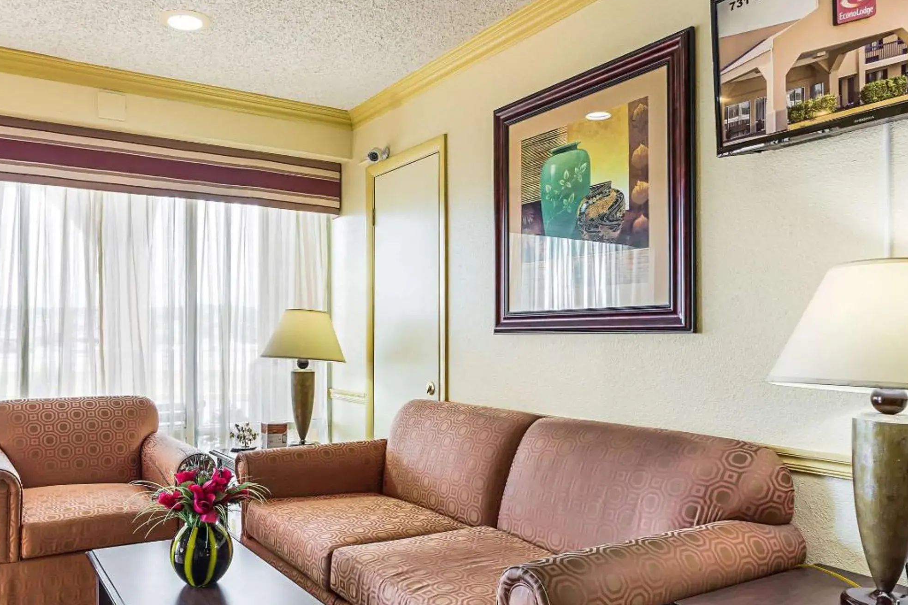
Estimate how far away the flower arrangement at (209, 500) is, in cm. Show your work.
Opposite edges: (148, 501), (267, 492)
True size ≈ 35.2 cm
Apparent size = √((267 − 148)² + (501 − 492)²) = 119 px
Focal length ≈ 720 px
Depth = focal length × true size ÷ apparent size = 720 × 35.2 ÷ 119 = 213.0 cm
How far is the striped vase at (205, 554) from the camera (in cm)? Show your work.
Opposite edges: (202, 522), (202, 588)
True size ≈ 19.0 cm
Apparent size = 588 − 522 = 66 px
Depth = focal length × true size ÷ apparent size = 720 × 19.0 ÷ 66 = 207.3 cm
